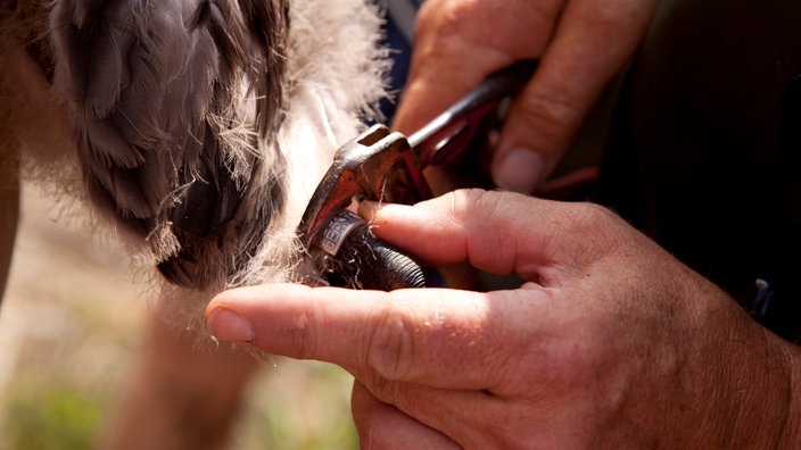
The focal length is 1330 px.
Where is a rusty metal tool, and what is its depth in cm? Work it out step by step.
Pixel: (393, 183)
Edges: (318, 283), (527, 60)
Size in the image = sqrt((527 - 318)^2 + (283 - 60)^2) = 306 px
Actual size: about 8.3 cm
Depth = focal length * actual size / size in the image = 1330 * 8.3 / 306 = 36.1 cm
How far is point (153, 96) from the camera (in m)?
0.34
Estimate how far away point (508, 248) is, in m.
0.37
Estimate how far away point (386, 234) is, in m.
0.36
